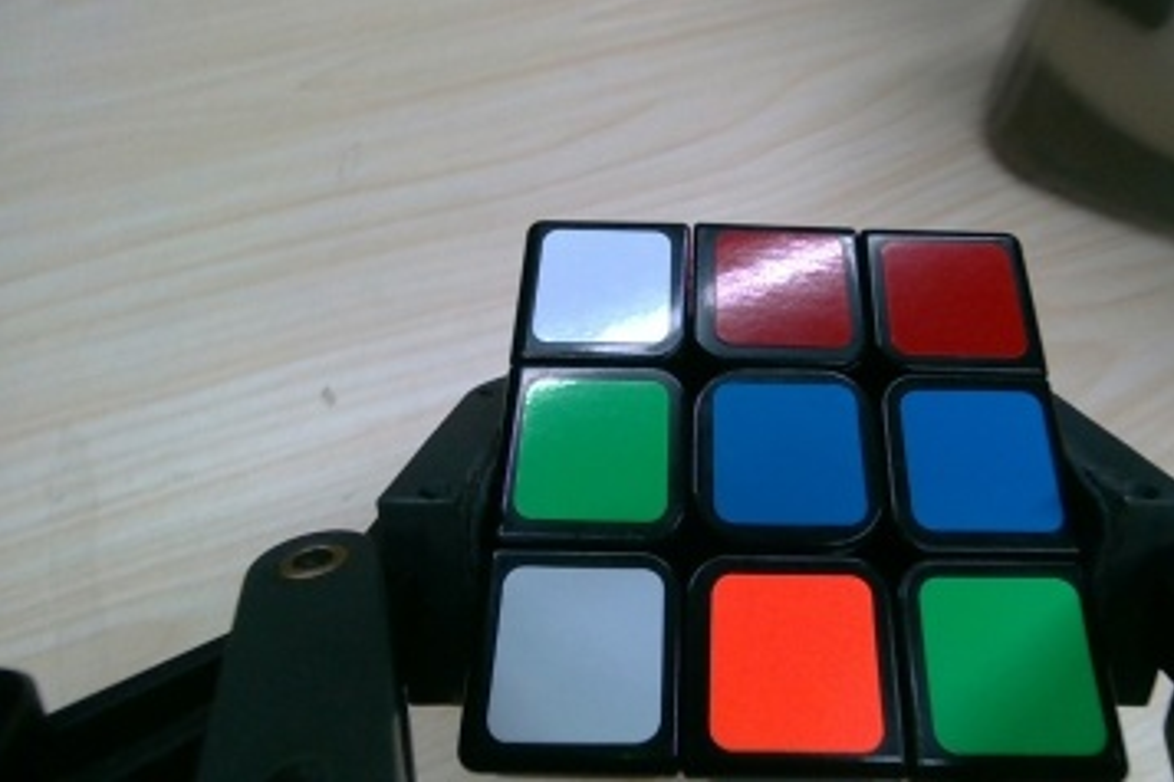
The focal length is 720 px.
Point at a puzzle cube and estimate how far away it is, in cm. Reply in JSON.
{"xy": [787, 494], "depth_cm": 7.4}
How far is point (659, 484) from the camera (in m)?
0.075
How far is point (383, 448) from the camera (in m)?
0.179
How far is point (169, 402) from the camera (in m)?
0.182
